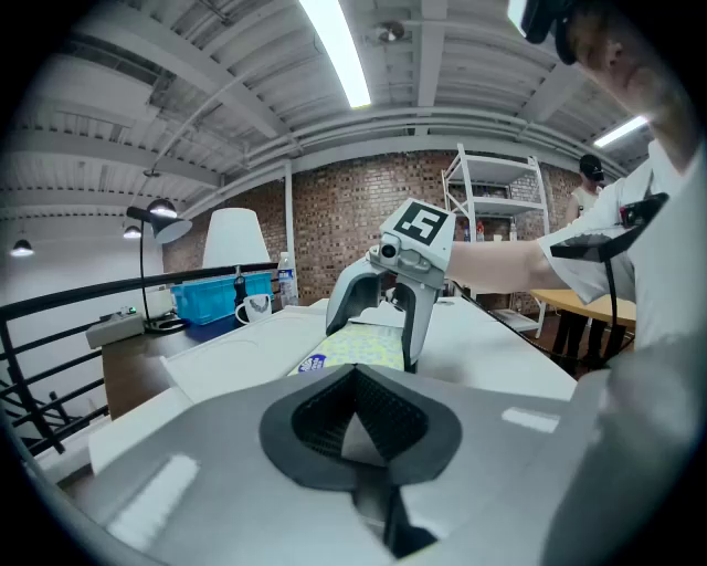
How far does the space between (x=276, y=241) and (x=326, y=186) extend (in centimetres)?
110.5

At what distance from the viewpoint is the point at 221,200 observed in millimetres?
2528

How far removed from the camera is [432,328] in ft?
1.218

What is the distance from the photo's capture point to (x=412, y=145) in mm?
1756

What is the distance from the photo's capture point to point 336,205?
6.976 ft

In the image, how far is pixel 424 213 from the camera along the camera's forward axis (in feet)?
0.614

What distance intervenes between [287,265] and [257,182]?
2671 mm

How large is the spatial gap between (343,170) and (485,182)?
6.161 feet

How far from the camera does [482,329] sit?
0.321m

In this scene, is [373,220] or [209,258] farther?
[373,220]

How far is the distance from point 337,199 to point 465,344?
226.0cm

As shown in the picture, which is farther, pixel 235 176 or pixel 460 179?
pixel 235 176

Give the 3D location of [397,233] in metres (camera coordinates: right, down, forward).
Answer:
(0.051, -0.058, 0.190)

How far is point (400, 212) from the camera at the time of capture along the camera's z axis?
198mm

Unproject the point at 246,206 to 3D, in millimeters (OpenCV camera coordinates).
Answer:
(-1825, -1315, 2425)

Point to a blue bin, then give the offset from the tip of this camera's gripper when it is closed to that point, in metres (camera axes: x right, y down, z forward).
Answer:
[210, 301], offset (-0.512, 0.011, 0.371)

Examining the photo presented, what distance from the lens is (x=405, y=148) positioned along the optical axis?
178.4 cm

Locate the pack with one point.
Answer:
(359, 352)

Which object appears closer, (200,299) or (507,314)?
(200,299)
